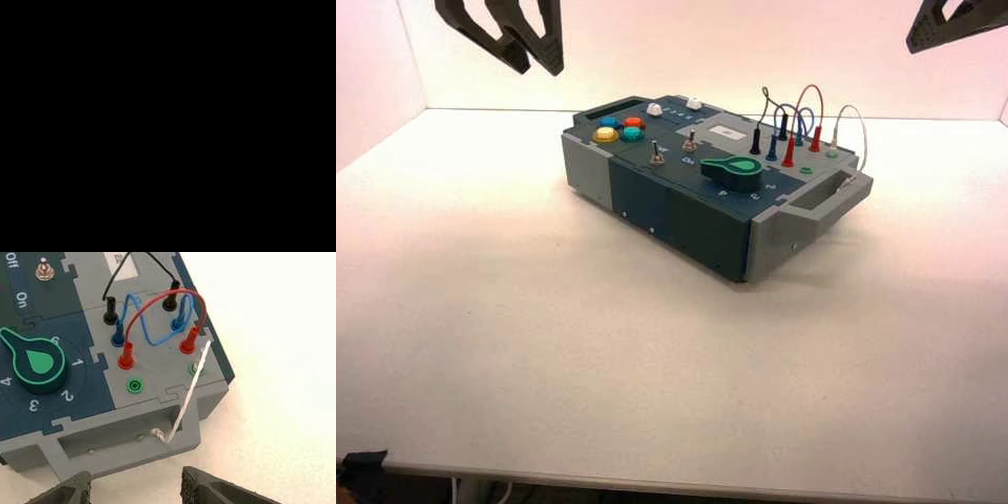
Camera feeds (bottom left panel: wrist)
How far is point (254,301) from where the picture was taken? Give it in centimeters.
Its depth is about 49.8 cm.
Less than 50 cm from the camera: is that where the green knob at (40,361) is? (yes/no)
yes
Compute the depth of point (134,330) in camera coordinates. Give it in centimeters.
Its depth is about 35.7 cm.
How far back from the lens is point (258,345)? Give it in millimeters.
Approximately 473 mm.
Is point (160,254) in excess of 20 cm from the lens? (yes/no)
yes
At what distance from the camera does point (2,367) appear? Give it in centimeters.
I'd estimate 32.1 cm.
